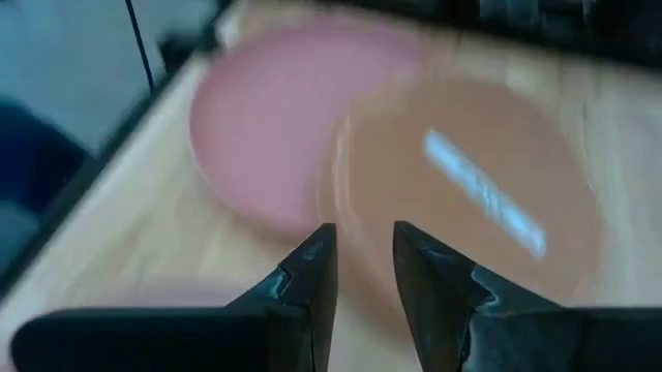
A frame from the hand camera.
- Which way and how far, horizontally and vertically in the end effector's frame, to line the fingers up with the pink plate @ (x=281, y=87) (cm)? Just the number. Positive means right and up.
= [-5.0, 3.3]
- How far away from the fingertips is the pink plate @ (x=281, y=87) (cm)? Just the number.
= 20.1
